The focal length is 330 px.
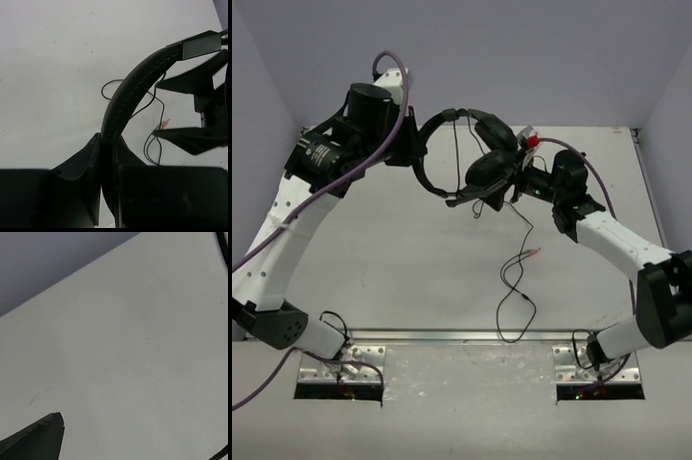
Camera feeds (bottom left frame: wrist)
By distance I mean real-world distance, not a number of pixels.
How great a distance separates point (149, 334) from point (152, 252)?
217 mm

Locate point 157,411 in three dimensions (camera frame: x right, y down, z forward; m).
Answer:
(0.058, 0.088, 0.434)

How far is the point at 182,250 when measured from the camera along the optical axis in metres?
0.630

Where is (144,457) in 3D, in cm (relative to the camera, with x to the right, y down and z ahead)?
(3.8, 13.9, 40.1)

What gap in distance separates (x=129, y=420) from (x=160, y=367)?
9.0 cm

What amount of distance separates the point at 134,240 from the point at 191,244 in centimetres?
13.5

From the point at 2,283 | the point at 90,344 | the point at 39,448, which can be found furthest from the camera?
the point at 2,283

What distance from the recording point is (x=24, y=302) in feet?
2.379

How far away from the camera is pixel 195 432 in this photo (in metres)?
0.395

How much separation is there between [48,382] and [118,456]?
190 mm

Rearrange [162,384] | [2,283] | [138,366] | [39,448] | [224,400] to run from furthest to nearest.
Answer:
[2,283] → [138,366] → [162,384] → [224,400] → [39,448]

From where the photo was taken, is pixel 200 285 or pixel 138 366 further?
pixel 200 285

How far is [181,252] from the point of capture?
0.627 meters

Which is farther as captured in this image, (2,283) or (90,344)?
(2,283)

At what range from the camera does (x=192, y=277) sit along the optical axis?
0.571m

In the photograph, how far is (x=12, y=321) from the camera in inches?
27.42

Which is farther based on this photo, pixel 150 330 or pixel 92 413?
pixel 150 330

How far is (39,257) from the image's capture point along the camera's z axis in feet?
2.386

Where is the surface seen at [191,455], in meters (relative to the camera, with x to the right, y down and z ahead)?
(0.092, 0.131, 0.378)

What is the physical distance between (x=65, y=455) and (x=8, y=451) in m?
0.373

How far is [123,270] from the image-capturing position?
65.9 cm

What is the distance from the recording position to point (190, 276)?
57.4 cm

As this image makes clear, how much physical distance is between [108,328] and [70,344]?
73mm
